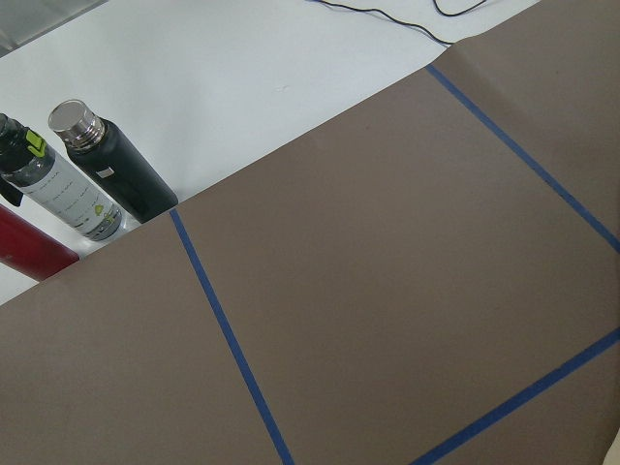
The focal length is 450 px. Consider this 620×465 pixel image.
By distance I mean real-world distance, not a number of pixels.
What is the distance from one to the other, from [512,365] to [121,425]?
1.335ft

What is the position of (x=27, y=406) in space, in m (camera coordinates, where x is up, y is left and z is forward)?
(-0.194, 0.320, 0.507)

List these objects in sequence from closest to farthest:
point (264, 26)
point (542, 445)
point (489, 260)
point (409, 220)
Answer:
point (542, 445) < point (489, 260) < point (409, 220) < point (264, 26)

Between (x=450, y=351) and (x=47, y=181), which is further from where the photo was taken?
(x=47, y=181)

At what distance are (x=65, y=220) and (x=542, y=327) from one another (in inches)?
24.56

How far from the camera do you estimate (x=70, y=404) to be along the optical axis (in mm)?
499

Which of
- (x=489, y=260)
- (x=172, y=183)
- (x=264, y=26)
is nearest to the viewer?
(x=489, y=260)

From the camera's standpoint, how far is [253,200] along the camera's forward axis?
57.6 cm

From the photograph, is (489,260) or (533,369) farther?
(489,260)

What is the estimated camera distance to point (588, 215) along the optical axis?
489 mm

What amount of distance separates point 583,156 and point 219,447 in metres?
0.514

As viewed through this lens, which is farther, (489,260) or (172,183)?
(172,183)

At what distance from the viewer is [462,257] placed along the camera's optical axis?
0.494 meters

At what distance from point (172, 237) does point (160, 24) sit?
0.590 metres

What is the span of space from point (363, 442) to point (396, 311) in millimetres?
133

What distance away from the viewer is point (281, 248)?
1.769 feet

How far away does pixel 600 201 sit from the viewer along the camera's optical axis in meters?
0.494

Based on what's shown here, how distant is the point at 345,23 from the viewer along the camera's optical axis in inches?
33.19

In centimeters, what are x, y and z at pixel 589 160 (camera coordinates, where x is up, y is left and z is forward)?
(8.6, -32.2, 51.8)

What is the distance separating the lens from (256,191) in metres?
0.581

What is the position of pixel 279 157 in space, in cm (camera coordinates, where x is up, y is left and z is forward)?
(10.3, 4.1, 59.9)

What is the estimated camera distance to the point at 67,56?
94.4 centimetres

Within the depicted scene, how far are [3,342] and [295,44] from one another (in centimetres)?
66.8
